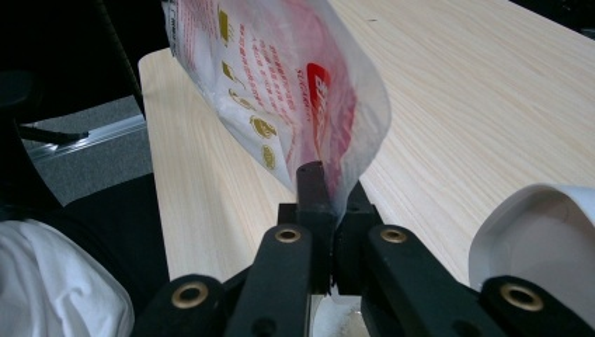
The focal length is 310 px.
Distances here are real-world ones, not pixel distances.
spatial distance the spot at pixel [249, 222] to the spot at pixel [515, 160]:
27 cm
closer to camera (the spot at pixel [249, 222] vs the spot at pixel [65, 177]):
The spot at pixel [249, 222]
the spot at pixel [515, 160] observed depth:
31 cm
